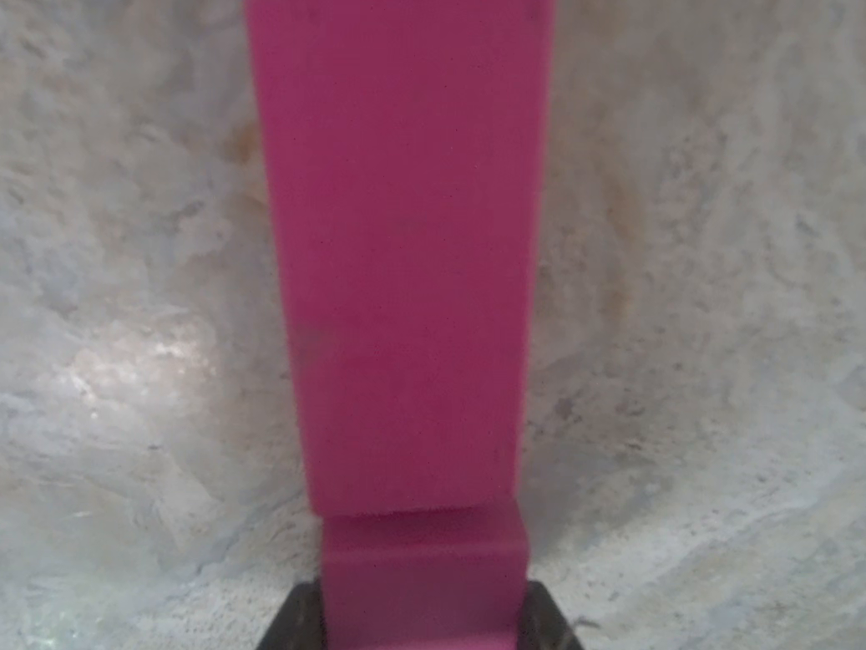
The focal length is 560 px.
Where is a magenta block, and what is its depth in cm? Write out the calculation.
Location: (426, 577)
Opposite edges: (324, 604), (525, 587)
Size in the image = √((525 - 324)² + (604 - 587)²) = 202 px
Physical size ≈ 3.0 cm
Depth = focal length · physical size / size in the image = 560 · 3.0 / 202 = 8.3 cm
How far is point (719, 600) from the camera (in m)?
0.114
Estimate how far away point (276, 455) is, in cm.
9.0
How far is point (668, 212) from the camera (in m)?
0.079
